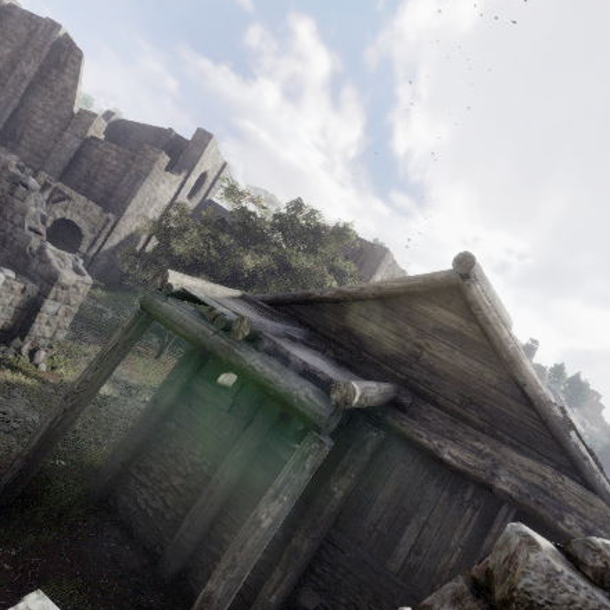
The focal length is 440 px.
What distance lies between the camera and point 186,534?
8.67 m

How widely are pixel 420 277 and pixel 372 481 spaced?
4.03m

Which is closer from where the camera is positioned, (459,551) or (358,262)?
(459,551)

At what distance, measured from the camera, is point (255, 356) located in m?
7.42

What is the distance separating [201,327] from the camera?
8.00 metres

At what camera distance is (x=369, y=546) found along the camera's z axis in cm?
754

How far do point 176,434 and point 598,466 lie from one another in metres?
8.37

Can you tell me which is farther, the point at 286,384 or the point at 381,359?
the point at 381,359

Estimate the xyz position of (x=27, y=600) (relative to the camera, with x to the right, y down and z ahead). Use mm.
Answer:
(-2605, 2810, 4209)

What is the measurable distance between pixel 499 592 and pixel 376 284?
696cm

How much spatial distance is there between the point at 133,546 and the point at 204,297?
5445 mm

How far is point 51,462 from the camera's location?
10.5 meters

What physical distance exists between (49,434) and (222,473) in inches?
128

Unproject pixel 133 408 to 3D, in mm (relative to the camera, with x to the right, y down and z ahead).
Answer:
(-5930, 3696, 15885)

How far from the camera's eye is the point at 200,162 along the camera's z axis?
3638cm

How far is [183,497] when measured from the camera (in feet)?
30.7

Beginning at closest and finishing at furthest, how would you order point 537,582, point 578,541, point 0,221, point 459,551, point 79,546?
point 537,582, point 578,541, point 459,551, point 79,546, point 0,221

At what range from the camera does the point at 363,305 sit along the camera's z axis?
934 centimetres

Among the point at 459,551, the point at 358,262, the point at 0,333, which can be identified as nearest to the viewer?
the point at 459,551

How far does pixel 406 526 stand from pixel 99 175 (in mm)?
31371

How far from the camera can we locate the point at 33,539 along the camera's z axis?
8.14m

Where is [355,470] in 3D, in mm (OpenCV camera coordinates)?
(957, 3080, 7918)

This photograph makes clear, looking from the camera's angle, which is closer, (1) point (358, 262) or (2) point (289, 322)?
(2) point (289, 322)
